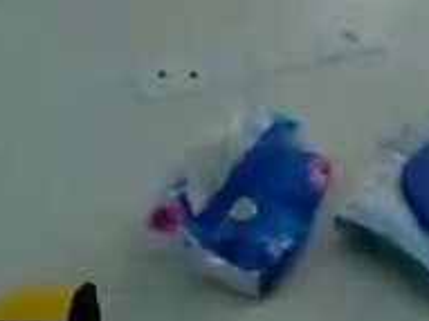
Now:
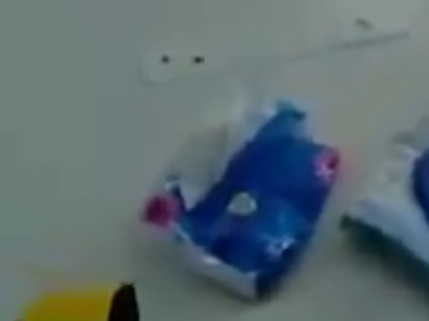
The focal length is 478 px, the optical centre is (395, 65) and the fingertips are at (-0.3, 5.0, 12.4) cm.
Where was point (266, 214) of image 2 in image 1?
[265, 218]
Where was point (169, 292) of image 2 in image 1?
[172, 293]
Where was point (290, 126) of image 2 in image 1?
[285, 136]
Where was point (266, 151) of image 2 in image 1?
[263, 160]
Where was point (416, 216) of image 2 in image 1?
[404, 215]
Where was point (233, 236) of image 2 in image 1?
[234, 239]
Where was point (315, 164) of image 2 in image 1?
[309, 171]
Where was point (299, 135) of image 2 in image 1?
[293, 144]
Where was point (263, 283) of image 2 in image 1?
[265, 282]
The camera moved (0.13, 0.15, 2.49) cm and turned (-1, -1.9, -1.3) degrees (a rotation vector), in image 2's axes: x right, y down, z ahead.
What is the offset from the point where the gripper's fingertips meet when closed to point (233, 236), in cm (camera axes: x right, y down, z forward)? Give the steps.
Same point in image 1: (234, 239)
Lens distortion: large, but it has little effect on this depth
Without the rotation = (234, 239) rotated by (1, 1.9, 1.3) degrees = (249, 224)
Parallax in x = 249 − 233 = 16 px
Pixels from centre = 249 − 395 = -146 px
Depth = (focal length × move right − pixels from centre × move ahead) ÷ parallax = (478 × 0.13 − (-146) × 2.49) ÷ 16 = (62.14 − (-363.54)) ÷ 16 = 425.68 ÷ 16 = 26.6 cm
Right of the camera ≈ -9.9 cm
Down from the camera ≈ 10.4 cm
From the fingertips = (right, down, depth) − fingertips = (-9.9, 10.4, 26.6) − (-0.3, 5.0, 12.4) = (-9.6, 5.4, 14.2) cm
If I closed now, would that point be between the fingertips? no
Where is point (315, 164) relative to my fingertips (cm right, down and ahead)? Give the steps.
Same point in image 1: (309, 171)
Lens distortion: small
Without the rotation = (309, 171) rotated by (1, 1.9, 1.3) degrees = (323, 160)
Parallax in x = 323 − 315 = 8 px, too small to triangulate
Depth ≈ 33.2 cm
Right of the camera ≈ -5.7 cm
Down from the camera ≈ 7.1 cm
From the fingertips = (right, down, depth) − fingertips = (-5.7, 7.1, 33.2) − (-0.3, 5.0, 12.4) = (-5.4, 2.1, 20.8) cm
If I closed now, would that point be between the fingertips? no
